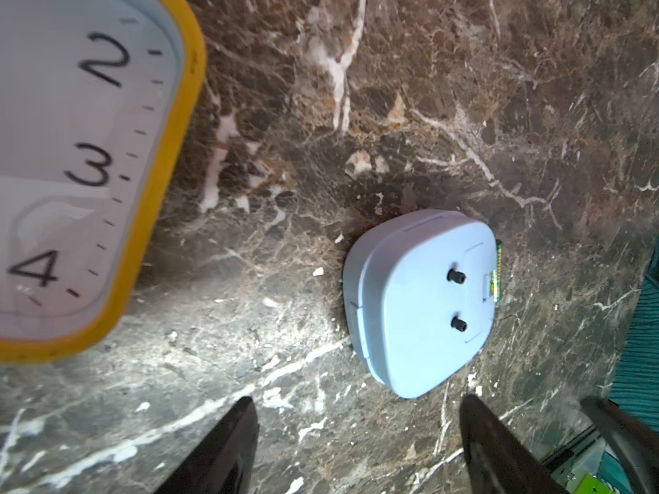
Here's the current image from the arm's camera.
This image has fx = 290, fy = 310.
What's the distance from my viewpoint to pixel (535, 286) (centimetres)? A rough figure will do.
approximately 28 centimetres
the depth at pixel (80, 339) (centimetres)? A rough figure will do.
approximately 8 centimetres
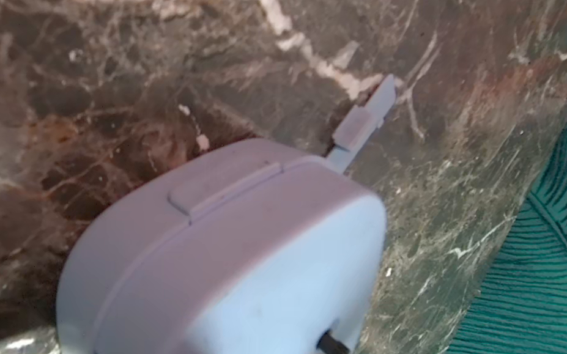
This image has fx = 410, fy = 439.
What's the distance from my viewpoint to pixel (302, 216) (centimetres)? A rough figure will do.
approximately 10 centimetres
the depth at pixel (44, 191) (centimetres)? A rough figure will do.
approximately 8 centimetres
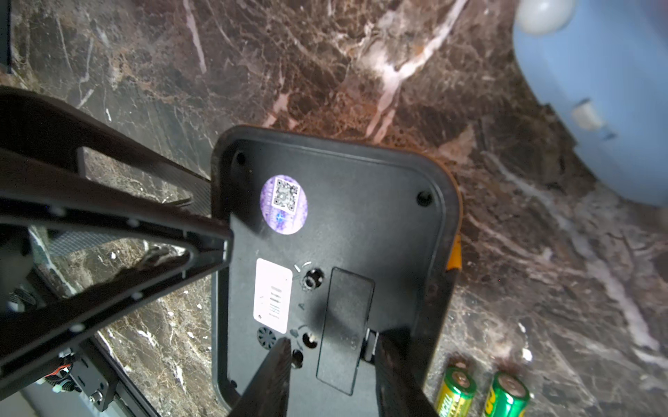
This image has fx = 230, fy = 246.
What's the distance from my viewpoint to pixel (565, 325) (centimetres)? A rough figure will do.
approximately 10 centimetres
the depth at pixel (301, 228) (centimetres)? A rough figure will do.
approximately 10 centimetres
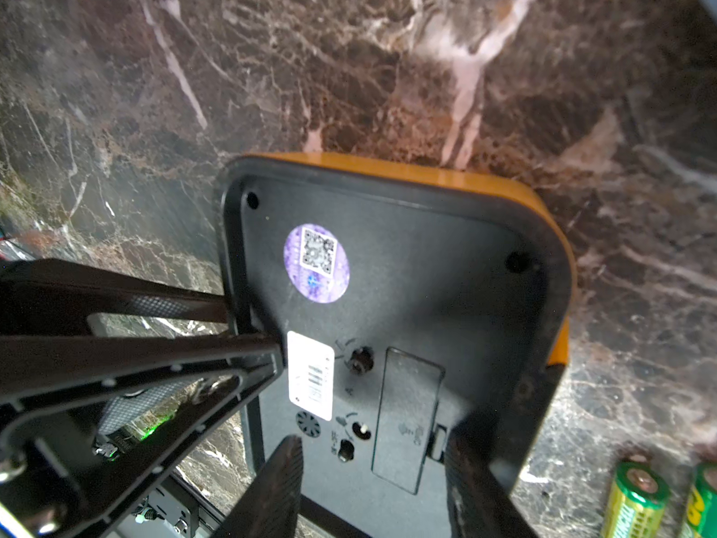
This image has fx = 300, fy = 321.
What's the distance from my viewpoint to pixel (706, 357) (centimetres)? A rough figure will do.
approximately 8 centimetres
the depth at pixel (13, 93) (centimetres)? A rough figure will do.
approximately 20 centimetres
